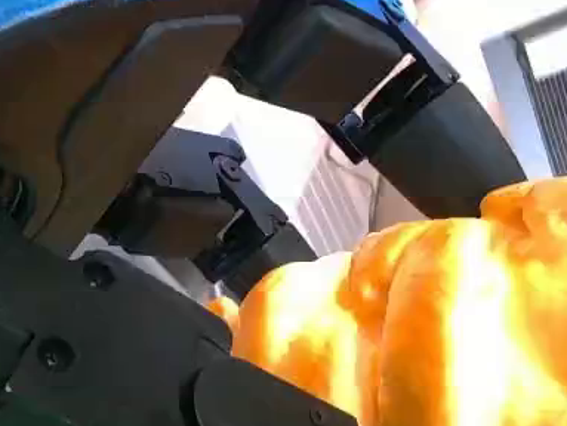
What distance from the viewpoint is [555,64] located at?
86.1 centimetres

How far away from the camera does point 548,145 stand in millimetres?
1103

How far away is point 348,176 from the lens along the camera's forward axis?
5.990 ft

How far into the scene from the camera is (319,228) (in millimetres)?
1501

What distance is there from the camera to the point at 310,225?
1459mm

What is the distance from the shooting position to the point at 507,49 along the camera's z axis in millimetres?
1019

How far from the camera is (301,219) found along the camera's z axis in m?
1.427
